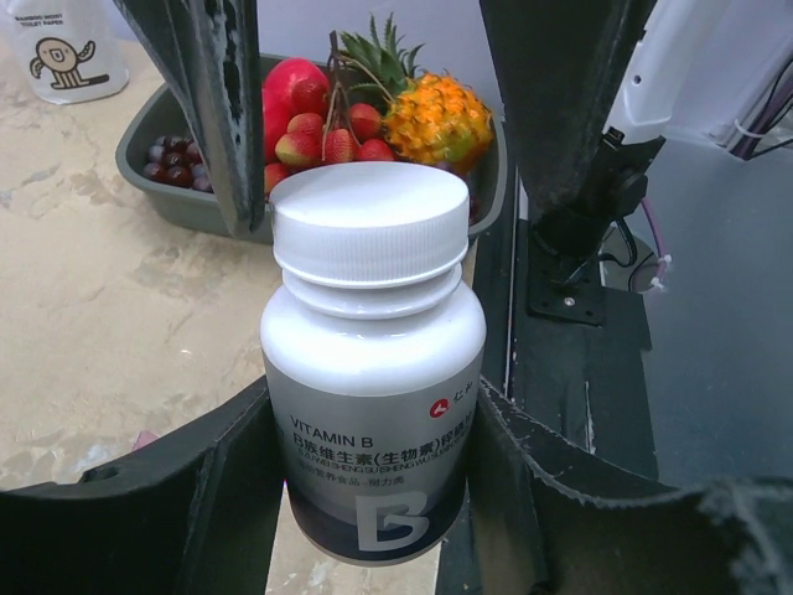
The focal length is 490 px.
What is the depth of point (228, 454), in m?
0.089
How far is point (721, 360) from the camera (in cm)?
42.4
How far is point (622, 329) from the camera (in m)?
0.433
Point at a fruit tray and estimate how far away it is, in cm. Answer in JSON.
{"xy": [186, 207], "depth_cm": 41.9}
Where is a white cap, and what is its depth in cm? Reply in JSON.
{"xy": [367, 223], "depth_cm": 7.9}
